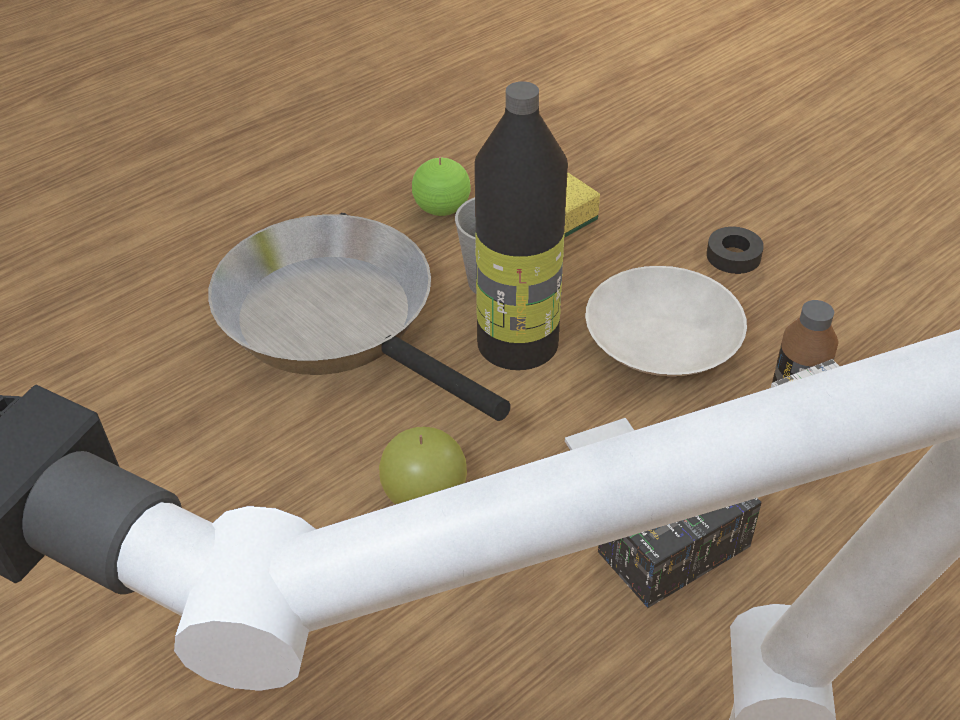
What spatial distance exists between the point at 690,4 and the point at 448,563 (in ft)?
4.658

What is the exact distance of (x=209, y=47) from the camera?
1719 millimetres

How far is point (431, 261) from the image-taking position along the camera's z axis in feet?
4.495

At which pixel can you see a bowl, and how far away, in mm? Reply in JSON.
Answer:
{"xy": [666, 320], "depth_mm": 1289}

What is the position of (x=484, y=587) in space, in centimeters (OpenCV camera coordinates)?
(0.4, 20.2, 104.9)

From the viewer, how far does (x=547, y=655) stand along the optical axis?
1000 millimetres

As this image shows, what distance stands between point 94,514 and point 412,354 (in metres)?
0.593

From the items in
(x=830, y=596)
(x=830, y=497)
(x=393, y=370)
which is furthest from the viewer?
(x=393, y=370)

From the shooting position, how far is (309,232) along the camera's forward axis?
136.2cm

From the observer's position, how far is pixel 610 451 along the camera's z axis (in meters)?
0.571

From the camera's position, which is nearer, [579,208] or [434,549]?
[434,549]

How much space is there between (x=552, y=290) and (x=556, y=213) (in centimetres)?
9.6

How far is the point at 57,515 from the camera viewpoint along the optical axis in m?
0.622

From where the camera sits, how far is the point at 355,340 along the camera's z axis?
1.271m

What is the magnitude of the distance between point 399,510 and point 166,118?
3.743 ft

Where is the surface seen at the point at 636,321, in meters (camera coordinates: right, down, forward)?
(0.171, -0.042, 1.288)

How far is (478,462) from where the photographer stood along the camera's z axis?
1.153 metres
